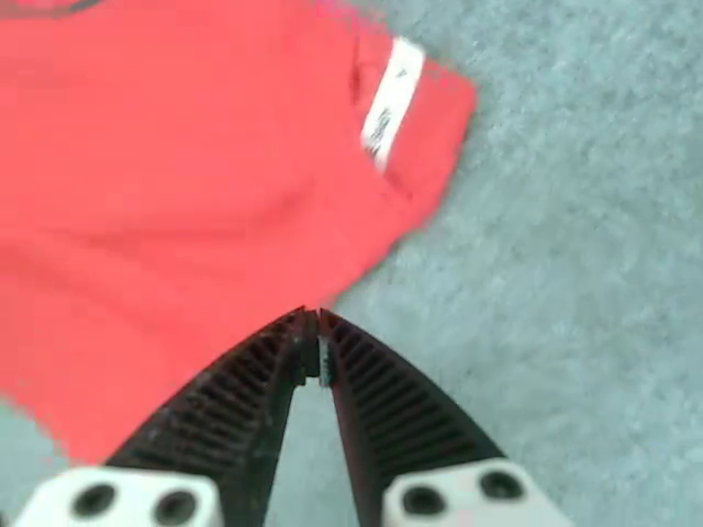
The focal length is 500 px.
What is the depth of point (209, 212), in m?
0.18
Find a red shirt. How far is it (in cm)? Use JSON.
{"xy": [164, 197], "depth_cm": 18.1}
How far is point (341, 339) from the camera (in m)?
0.12
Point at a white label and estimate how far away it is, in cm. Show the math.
Position in the image: (391, 99)
Edges: (374, 98), (407, 109)
Size in pixels = √((407 - 374)² + (109 - 98)²) = 35 px
True size ≈ 1.2 cm
Depth = focal length · true size / size in pixels = 500 · 1.2 / 35 = 17.1 cm
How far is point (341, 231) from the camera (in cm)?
18.9
